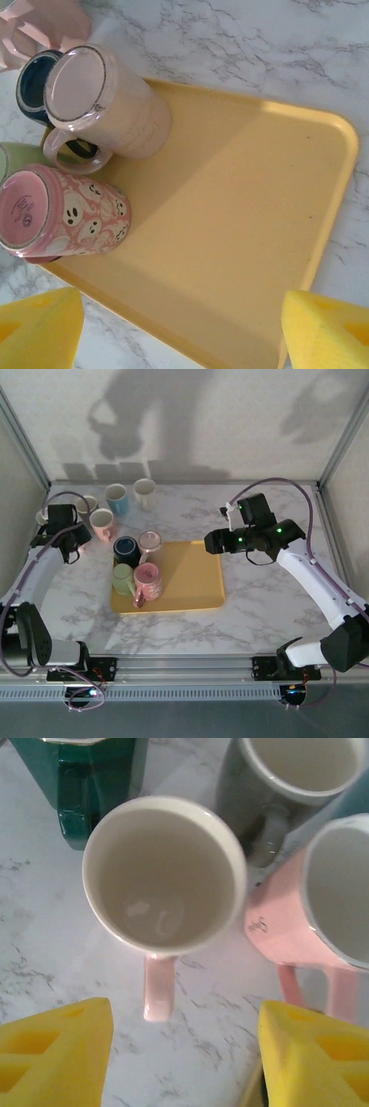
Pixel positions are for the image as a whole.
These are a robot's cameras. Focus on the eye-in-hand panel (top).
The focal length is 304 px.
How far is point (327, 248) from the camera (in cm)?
27.5
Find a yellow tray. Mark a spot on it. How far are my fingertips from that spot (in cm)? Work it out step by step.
Where the fingertips would meet: pixel (182, 304), depth ≈ 9.3 cm
Yellow tray: pixel (242, 215), depth ≈ 30.8 cm
Forward = object depth − fingertip depth = 30.8 − 9.3 = 21.5 cm
Right of the fingertips ≈ 6.2 cm
Down from the fingertips ≈ -0.7 cm
Distance = √(forward² + right² + down²) = √(21.5² + 6.2² + (-0.7)²) = 22.4 cm
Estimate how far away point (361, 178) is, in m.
0.273
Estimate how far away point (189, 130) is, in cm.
34.7
